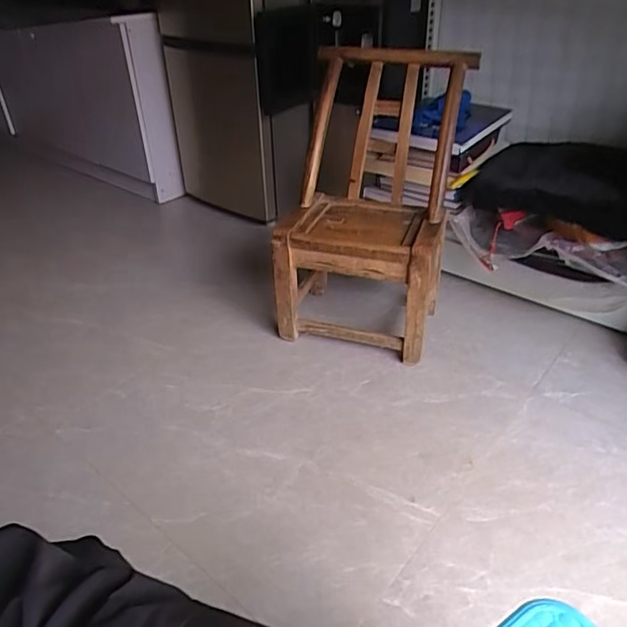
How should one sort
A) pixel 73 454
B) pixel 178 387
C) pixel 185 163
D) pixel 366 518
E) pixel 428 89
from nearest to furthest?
pixel 366 518 → pixel 73 454 → pixel 178 387 → pixel 428 89 → pixel 185 163

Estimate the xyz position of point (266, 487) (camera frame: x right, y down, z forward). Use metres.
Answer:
(-0.095, 0.352, 1.083)

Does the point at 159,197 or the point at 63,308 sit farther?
the point at 159,197

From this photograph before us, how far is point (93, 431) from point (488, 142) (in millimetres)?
1295

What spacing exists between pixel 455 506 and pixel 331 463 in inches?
10.24

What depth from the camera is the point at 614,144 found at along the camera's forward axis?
155.1 centimetres

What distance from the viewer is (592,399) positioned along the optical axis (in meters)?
1.249

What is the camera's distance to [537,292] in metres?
1.499

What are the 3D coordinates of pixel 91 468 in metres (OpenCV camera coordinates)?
(-0.459, 0.320, 1.110)

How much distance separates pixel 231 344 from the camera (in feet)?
4.855

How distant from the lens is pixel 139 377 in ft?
4.442

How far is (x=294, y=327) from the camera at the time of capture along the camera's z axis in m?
1.435

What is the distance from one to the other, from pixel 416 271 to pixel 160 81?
1.313 meters

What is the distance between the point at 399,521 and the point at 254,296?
0.861 meters

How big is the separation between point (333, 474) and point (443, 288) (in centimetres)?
74.5

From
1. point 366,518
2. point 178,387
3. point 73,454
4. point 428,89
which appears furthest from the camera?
point 428,89

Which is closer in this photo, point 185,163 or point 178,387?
point 178,387

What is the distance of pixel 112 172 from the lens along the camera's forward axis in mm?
2356

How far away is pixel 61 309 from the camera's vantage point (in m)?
1.636

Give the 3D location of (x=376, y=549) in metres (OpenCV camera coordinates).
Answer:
(0.113, 0.427, 0.973)

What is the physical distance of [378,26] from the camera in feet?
4.151

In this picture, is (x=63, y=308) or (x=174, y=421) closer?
(x=174, y=421)

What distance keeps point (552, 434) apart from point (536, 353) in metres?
0.278
